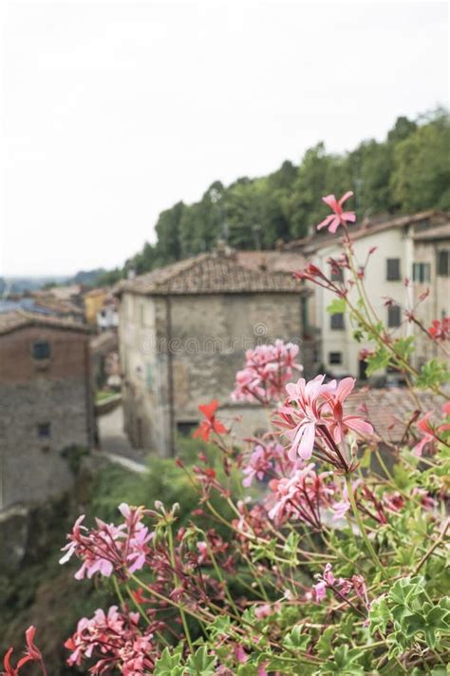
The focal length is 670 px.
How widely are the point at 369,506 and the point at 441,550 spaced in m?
0.52

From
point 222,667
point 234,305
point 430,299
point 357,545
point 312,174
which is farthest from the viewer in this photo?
point 312,174

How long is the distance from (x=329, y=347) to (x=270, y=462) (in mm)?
25149

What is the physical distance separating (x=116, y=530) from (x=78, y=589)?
44.5 feet

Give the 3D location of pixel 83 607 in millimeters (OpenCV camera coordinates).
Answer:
(-2838, 5373, 13406)

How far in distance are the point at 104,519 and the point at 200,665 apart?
13898 mm

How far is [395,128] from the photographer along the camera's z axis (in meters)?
53.6

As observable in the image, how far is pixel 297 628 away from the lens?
6.37 ft

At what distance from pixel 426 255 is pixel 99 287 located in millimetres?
44369

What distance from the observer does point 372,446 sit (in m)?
2.78

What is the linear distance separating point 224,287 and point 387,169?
112ft

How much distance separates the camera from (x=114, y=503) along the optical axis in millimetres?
15266

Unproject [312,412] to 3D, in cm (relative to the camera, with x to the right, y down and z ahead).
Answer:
(19, 16, 144)

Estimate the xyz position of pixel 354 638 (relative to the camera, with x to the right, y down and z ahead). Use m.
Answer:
(0.45, 1.05, 2.34)

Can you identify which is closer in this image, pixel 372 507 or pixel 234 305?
pixel 372 507

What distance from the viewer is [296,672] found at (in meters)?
1.86

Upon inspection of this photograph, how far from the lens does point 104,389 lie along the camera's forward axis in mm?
43312

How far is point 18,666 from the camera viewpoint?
1.82 meters

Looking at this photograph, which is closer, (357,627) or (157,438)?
(357,627)

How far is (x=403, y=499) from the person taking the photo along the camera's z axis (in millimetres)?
2908

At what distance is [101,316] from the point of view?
59531mm

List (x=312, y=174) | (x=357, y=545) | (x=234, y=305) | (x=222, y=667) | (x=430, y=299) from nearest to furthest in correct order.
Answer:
(x=222, y=667) → (x=357, y=545) → (x=234, y=305) → (x=430, y=299) → (x=312, y=174)

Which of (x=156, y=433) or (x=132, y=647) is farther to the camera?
(x=156, y=433)
